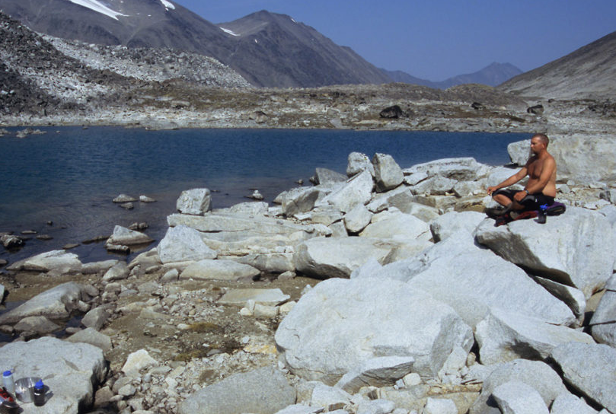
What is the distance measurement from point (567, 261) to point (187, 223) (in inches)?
418

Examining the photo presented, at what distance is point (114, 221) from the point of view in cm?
1750

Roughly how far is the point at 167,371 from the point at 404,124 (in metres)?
59.2

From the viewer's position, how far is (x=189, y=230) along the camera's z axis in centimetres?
1298

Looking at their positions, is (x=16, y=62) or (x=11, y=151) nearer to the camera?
(x=11, y=151)

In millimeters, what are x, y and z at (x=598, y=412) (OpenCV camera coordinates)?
(2824, 2003, 4710)

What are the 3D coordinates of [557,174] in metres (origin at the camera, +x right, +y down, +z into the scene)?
(7.96, -1.03, 15.49)

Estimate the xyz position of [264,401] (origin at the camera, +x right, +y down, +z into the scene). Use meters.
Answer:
(-0.57, 2.52, 6.05)

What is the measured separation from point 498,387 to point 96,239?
13702 millimetres

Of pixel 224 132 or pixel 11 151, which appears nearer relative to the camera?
pixel 11 151

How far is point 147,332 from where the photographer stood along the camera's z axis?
329 inches

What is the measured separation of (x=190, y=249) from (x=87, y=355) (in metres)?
5.72

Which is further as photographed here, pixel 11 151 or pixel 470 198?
pixel 11 151

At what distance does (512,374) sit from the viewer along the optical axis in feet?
17.3

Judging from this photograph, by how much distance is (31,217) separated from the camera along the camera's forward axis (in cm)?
1755

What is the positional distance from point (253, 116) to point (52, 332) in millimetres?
55871

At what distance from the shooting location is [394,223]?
12.6 metres

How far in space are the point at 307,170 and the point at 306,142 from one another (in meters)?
15.0

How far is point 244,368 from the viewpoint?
719cm

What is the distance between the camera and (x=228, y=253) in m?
13.0

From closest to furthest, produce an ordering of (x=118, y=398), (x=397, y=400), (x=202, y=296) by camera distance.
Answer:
(x=397, y=400)
(x=118, y=398)
(x=202, y=296)

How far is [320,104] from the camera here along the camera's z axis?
71.2m

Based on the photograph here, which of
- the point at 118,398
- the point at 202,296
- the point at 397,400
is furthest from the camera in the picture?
the point at 202,296
